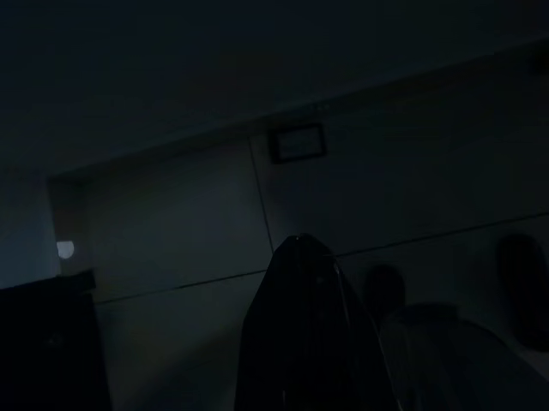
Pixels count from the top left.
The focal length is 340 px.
At what distance from the camera does the spot at pixel <219, 259> appear, in mm? Return JSON. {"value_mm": 672}
Which one is closer to the lens, the spot at pixel <279, 159> or the spot at pixel <187, 128>, in this image? Return JSON. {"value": "spot at pixel <187, 128>"}
Give me the range from the camera to the spot at pixel <388, 247>. (Unit: mm) Return JSON. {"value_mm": 618}
Depth of the spot at pixel <53, 182> from the viewer, in mm? Return JSON. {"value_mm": 654}
Could you estimate how far the spot at pixel <273, 211> is from the camera, in mm? Return JSON. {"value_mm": 649}
Tell me how far into the scene the spot at pixel <93, 233> sits, measured from the camera. (Unit: mm) Return JSON. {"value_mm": 732}
